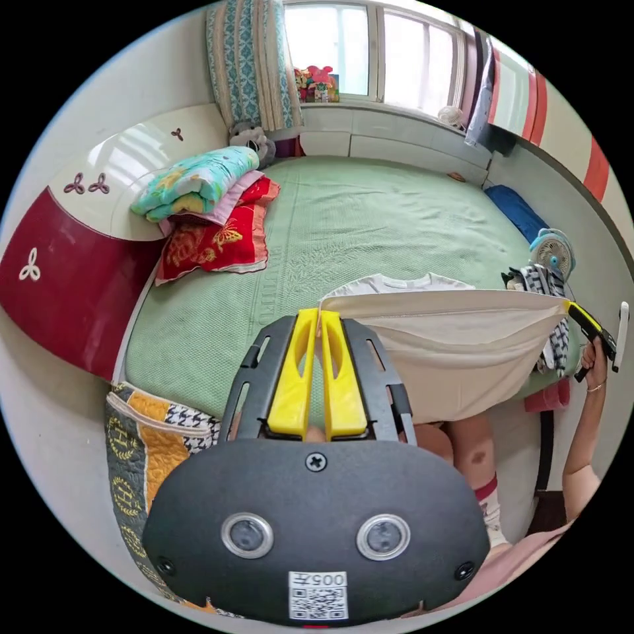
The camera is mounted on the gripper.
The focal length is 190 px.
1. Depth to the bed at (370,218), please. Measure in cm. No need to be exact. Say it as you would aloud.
Seventy-four centimetres.
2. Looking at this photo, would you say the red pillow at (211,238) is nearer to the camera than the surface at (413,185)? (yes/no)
Yes.
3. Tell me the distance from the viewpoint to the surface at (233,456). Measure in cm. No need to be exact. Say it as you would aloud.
Five centimetres.
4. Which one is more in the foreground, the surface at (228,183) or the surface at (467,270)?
The surface at (228,183).
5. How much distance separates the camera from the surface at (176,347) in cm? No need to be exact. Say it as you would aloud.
Forty-seven centimetres.
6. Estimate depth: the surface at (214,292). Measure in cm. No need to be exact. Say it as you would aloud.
Fifty-seven centimetres.
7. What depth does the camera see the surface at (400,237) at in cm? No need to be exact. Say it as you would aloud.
Sixty-seven centimetres.
